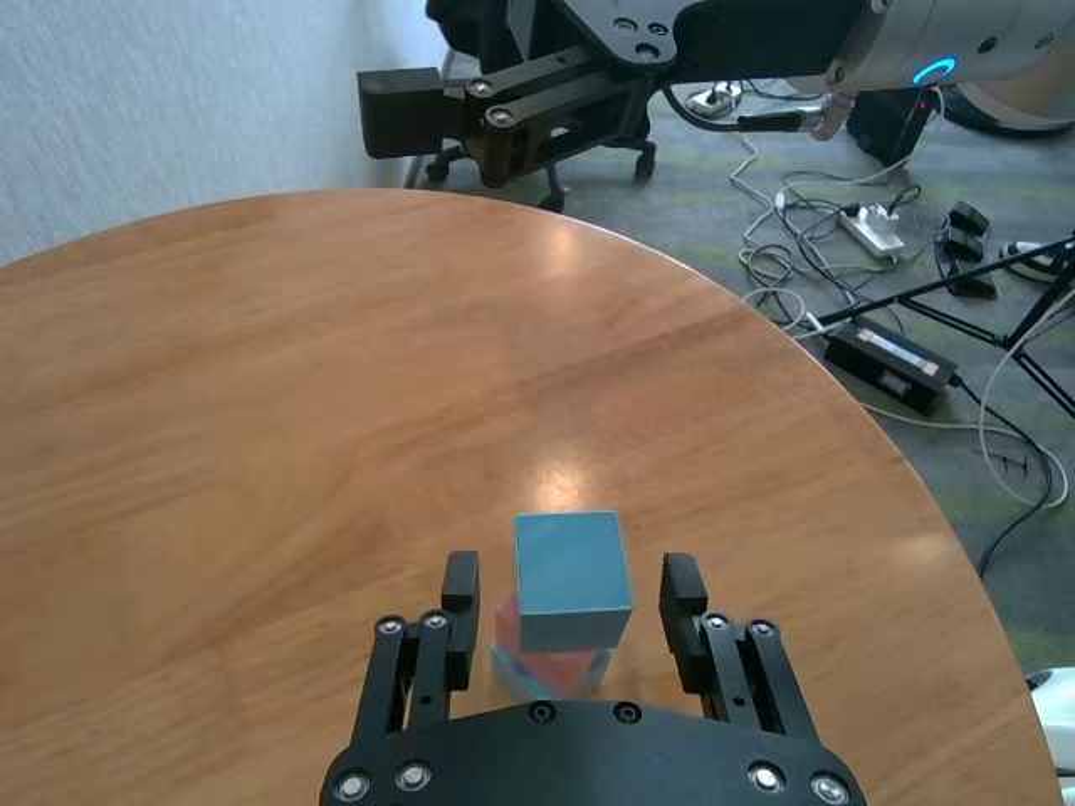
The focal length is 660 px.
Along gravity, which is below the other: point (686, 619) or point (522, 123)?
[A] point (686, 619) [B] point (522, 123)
[A]
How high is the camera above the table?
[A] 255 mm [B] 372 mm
[A]
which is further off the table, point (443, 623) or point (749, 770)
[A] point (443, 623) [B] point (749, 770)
[B]
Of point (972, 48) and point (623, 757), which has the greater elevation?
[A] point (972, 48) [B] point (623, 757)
[A]
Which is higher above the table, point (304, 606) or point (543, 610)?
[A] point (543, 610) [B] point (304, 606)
[A]
